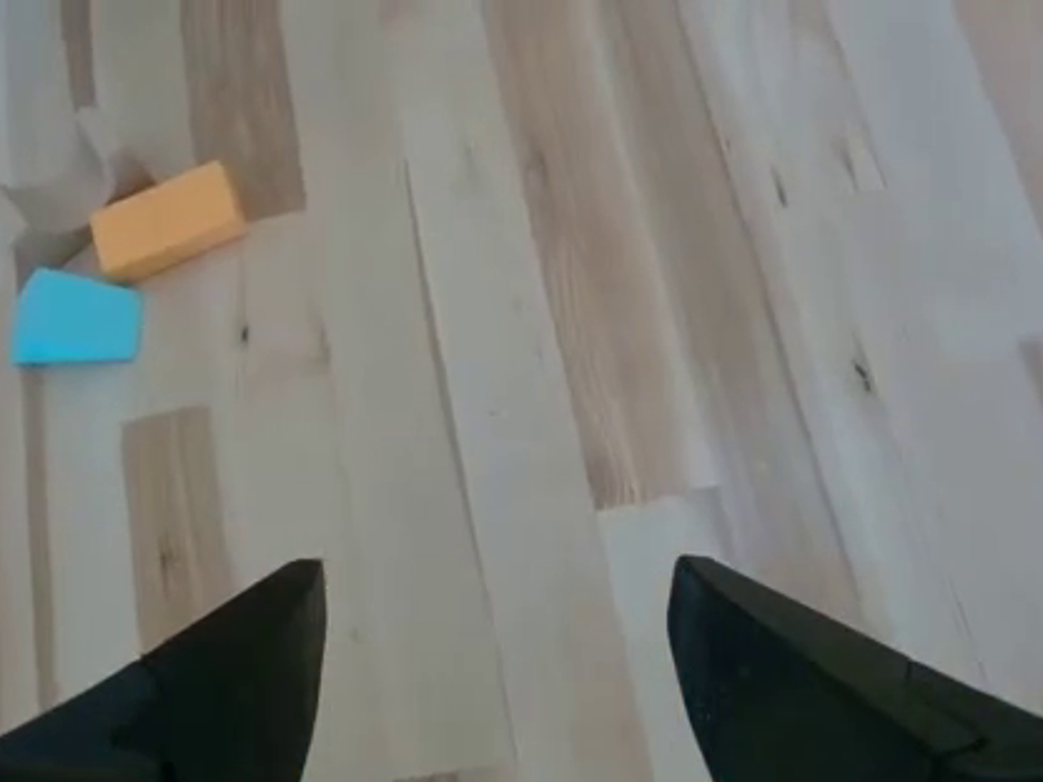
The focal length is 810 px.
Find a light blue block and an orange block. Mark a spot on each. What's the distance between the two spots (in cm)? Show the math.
Light blue block: pixel (76, 327), depth: about 32.4 cm
Orange block: pixel (181, 216), depth: about 32.9 cm
Gap in the image plane: about 6.1 cm
Depth gap = 32.9 - 32.4 = 0.5 cm
Total distance = sqrt(gap in the image plane^2 + depth gap^2) = sqrt(6.1^2 + 0.5^2) = 6.1 cm
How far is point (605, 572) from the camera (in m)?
0.286
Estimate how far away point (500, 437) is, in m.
0.303
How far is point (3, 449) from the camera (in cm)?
33.5
